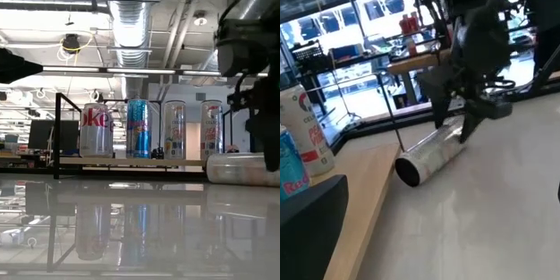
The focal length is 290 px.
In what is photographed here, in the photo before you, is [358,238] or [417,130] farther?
[417,130]

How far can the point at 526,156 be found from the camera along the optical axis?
0.485 metres

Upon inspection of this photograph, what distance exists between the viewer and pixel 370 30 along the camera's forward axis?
3.868 metres

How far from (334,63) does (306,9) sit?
877 millimetres

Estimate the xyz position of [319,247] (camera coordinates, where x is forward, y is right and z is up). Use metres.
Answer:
(0.087, -0.030, -0.032)

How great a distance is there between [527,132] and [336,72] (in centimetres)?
371.8

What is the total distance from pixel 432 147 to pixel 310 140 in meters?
0.212

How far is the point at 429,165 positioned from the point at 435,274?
196 mm

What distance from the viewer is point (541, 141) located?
0.517m

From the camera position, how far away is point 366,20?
3.836 metres

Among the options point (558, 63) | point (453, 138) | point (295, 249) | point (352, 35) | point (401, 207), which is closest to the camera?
point (295, 249)

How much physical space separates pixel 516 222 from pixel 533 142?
0.705 ft

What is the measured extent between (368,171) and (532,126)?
0.342 m

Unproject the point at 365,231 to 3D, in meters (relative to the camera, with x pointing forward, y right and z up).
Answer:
(0.335, -0.063, -0.105)

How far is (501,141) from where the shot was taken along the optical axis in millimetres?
561

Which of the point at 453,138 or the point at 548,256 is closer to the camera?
the point at 548,256

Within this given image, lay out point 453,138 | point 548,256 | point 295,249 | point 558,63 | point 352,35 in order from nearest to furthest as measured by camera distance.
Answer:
point 295,249
point 548,256
point 453,138
point 558,63
point 352,35

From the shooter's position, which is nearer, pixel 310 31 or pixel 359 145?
pixel 359 145

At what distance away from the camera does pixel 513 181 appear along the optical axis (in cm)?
43.0

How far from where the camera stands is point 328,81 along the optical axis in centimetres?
397.5

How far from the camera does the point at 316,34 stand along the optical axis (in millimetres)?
4003

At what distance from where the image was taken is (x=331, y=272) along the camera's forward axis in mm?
288

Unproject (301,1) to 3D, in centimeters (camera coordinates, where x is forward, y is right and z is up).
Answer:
(392.9, -160.8, 189.0)
